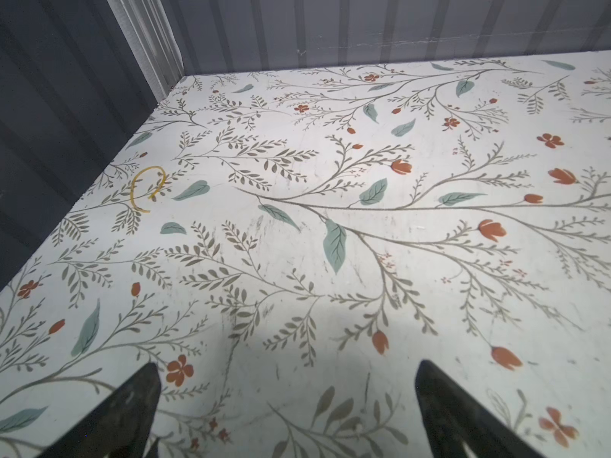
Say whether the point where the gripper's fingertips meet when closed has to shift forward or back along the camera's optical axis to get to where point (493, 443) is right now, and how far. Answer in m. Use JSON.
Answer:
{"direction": "back", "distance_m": 0.029}

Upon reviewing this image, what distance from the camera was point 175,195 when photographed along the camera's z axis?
0.702 feet

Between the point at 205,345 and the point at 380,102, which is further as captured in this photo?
the point at 380,102

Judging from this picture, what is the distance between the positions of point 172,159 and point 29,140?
0.443 ft

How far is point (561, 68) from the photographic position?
0.278m

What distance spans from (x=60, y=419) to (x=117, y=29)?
1.323 ft

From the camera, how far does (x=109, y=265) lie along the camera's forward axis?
6.95 inches

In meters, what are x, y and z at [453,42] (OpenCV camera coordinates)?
(0.185, -0.220, 0.341)

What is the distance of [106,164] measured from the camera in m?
0.308

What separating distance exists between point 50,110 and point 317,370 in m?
0.340

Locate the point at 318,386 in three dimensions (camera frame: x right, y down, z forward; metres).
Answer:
(0.006, 0.072, 0.127)

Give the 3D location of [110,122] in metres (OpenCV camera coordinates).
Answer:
(-0.250, -0.128, 0.311)

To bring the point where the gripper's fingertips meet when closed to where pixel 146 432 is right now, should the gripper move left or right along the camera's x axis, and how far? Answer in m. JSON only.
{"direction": "left", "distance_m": 0.045}

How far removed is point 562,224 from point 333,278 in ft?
0.477

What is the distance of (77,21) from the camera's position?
0.266m

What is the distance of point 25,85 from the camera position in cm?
22.2

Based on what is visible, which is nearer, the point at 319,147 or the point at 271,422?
the point at 271,422

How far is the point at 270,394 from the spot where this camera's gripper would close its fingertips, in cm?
4.2

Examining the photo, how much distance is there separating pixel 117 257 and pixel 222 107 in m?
0.194

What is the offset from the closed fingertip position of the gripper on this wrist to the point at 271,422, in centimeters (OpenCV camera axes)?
(-0.8, 3.3, 2.6)

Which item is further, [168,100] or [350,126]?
[168,100]

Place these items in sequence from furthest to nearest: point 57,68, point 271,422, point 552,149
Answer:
1. point 57,68
2. point 552,149
3. point 271,422

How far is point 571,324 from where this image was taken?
0.138m

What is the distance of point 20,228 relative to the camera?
22.2 cm

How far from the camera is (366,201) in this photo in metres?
0.194

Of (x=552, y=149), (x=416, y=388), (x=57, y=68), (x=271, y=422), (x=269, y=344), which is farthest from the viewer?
(x=57, y=68)

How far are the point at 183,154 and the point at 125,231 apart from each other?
91mm
